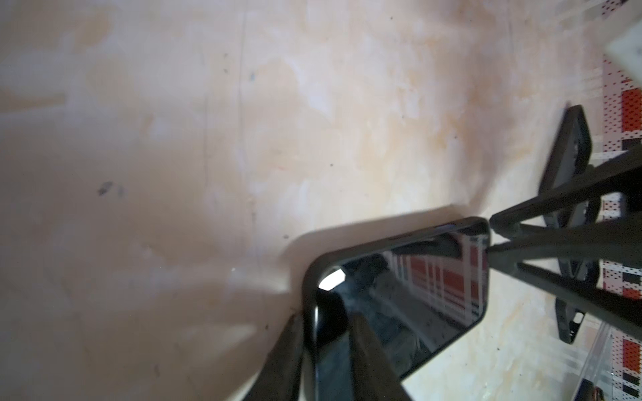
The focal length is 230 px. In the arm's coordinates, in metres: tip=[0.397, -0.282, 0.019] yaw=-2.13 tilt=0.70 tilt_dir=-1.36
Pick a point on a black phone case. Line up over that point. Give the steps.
Black phone case: at (393, 243)
Going straight down, the gripper lands at: (323, 328)
Error right in the image ≈ 0.039 m
Error up in the image ≈ 0.029 m
Image right, in the arm's axes = (cos(yaw), sin(yaw)) = (cos(-2.13), sin(-2.13)) = (-0.531, -0.848)
Image up, in the arm's axes = (-sin(yaw), cos(yaw)) = (0.848, -0.531)
Move = error right × image right + error up × image up = 0.039 × (-0.531, -0.848) + 0.029 × (0.848, -0.531) = (0.004, -0.048) m
New position = tip + move = (0.397, -0.282) + (0.004, -0.048) = (0.401, -0.330) m
Distance to move = √(0.004² + (-0.048)²) = 0.048 m
Lined up before the move (within 0.02 m)? 0.048 ≥ 0.02, so no
